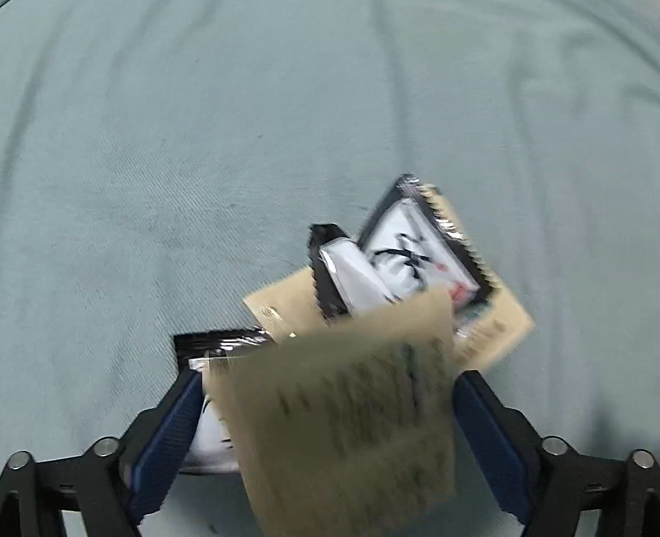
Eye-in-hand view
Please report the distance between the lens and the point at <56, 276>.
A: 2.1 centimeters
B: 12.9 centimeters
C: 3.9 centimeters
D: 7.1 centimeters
B
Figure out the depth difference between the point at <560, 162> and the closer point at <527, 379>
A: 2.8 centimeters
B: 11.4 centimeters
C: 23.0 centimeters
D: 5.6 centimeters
A
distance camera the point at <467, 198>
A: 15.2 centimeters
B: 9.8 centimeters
A
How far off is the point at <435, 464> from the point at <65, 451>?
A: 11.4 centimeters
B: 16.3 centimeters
B
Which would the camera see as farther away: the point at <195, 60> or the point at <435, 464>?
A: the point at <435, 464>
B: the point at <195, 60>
B
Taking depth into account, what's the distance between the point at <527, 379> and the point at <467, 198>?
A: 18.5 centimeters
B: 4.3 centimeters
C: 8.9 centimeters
C
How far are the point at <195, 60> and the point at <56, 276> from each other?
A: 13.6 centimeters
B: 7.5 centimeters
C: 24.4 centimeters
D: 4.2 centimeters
A
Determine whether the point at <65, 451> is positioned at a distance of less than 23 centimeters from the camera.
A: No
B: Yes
B
